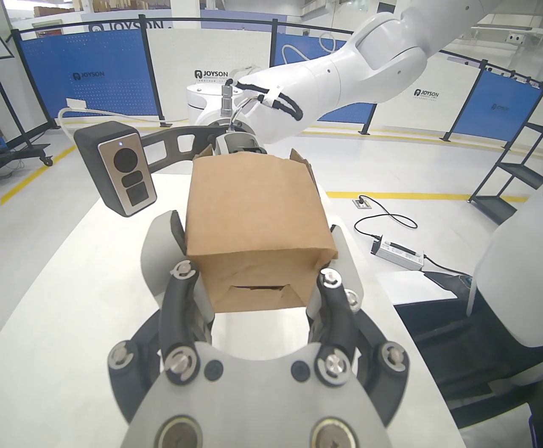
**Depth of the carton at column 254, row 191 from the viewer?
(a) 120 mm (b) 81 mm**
(a)

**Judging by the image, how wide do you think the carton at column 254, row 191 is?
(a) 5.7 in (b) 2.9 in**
(b)

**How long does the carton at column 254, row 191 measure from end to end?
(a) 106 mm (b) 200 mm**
(a)

